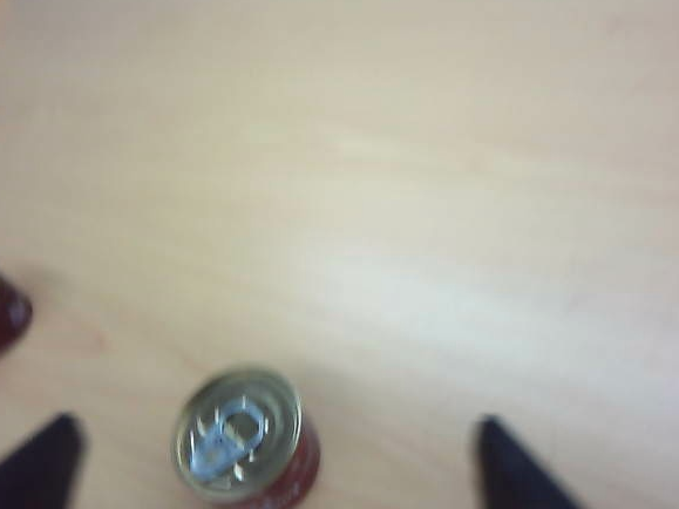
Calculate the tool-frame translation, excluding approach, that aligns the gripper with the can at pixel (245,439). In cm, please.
left by 2.7 cm and down by 10.2 cm

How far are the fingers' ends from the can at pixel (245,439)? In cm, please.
12.9 cm

